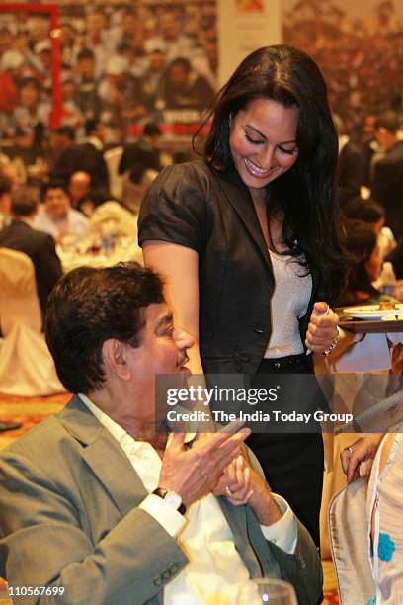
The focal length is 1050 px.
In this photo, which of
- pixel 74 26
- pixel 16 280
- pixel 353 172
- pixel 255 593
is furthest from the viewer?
pixel 74 26

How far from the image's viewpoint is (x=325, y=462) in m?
2.37

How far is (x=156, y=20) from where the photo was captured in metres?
12.8

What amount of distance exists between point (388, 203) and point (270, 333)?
553 centimetres

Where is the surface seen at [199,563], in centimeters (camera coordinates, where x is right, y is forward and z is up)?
(0, 175, -44)

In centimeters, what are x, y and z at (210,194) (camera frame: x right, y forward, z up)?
(2, 215, 22)

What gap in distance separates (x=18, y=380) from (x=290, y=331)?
436cm

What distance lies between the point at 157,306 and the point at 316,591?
620 mm

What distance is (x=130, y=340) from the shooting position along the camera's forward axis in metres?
1.84

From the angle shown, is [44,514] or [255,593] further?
[44,514]

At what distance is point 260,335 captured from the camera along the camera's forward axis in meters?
2.15

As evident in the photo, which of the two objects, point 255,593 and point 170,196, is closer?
point 255,593

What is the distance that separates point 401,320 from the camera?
2344mm

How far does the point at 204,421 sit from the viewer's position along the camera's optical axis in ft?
5.91

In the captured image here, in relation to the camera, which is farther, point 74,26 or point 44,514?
point 74,26

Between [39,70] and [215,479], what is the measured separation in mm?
11436

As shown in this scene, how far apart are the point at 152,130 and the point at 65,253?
4.89 meters

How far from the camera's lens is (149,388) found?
185cm

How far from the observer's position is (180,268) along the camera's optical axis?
6.79 ft

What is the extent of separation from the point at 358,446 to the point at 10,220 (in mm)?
5520

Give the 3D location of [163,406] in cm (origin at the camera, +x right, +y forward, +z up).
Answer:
(-7, 185, -18)

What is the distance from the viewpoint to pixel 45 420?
5.92 feet

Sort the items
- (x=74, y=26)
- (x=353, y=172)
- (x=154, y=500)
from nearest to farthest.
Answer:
(x=154, y=500) → (x=353, y=172) → (x=74, y=26)
